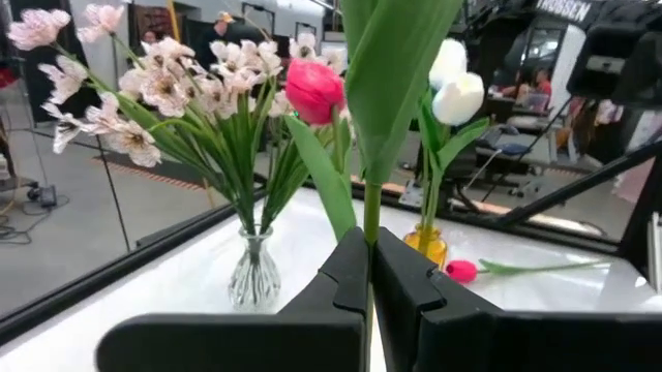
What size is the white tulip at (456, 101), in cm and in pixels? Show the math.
Actual size ≈ 4.5 cm
Endpoints: (439, 119), (480, 78)
Size in the image = √((480 − 439)² + (119 − 78)²) = 58 px
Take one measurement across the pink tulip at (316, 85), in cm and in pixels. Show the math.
Actual size ≈ 3.8 cm
Endpoints: (310, 123), (320, 64)
Size in the image = √((320 − 310)² + (123 − 64)²) = 60 px
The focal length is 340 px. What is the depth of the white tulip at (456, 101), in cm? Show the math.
Distance = focal length × actual size ÷ size in the image = 340 × 4.5 ÷ 58 = 26.4 cm
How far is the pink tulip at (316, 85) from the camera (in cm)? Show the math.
Distance = focal length × actual size ÷ size in the image = 340 × 3.8 ÷ 60 = 21.5 cm
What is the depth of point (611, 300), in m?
0.505
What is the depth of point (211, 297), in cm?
43.0
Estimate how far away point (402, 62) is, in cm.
7.8
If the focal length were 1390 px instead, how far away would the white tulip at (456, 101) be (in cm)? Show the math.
Distance = focal length × actual size ÷ size in the image = 1390 × 4.5 ÷ 58 = 107.8 cm
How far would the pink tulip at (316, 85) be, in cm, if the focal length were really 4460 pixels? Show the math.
Distance = focal length × actual size ÷ size in the image = 4460 × 3.8 ÷ 60 = 282.5 cm
